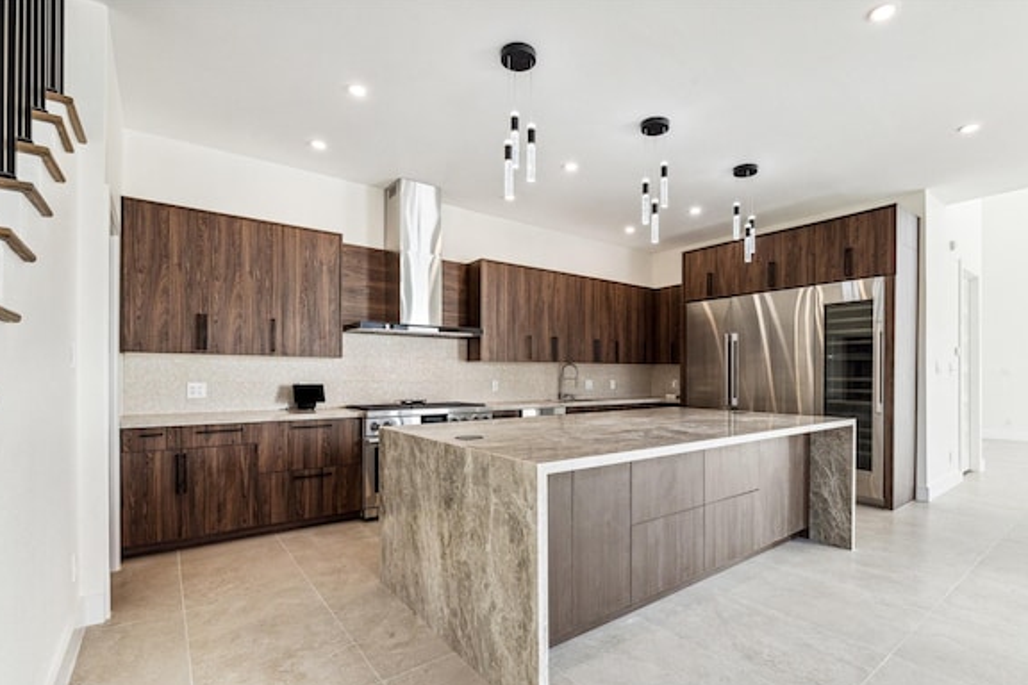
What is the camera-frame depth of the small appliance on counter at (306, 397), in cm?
402.3
